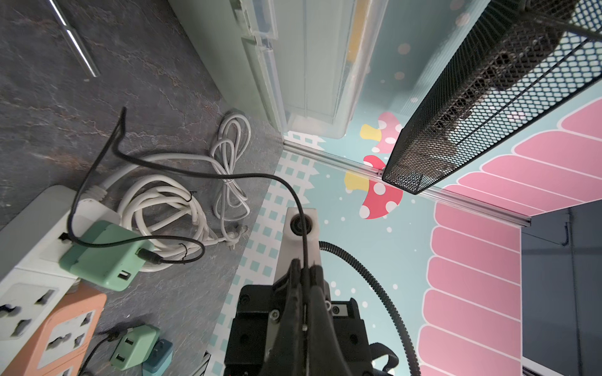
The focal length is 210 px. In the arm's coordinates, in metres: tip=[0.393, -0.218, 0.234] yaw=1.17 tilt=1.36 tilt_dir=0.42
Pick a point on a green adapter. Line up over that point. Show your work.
Green adapter: pixel (104, 257)
Spot straight below the gripper: left of the picture
Error right in the picture ≈ -0.024 m, ignoring height (the point only appears right of the landing spot because of the viewpoint)
Error up in the picture ≈ -0.068 m
Picture right, in the arm's axes = (cos(yaw), sin(yaw)) = (cos(1.17), sin(1.17)) = (0.390, 0.921)
Picture up, in the arm's axes = (-sin(yaw), cos(yaw)) = (-0.921, 0.390)
Move = error right × picture right + error up × picture up = -0.024 × (0.390, 0.921) + (-0.068) × (-0.921, 0.390) = (0.053, -0.049) m
Target = tip + move = (0.393, -0.218) + (0.053, -0.049) = (0.446, -0.267) m
Distance to move = √(0.053² + (-0.049)²) = 0.072 m
Lined up already (within 0.02 m)? 0.072 ≥ 0.02, so no
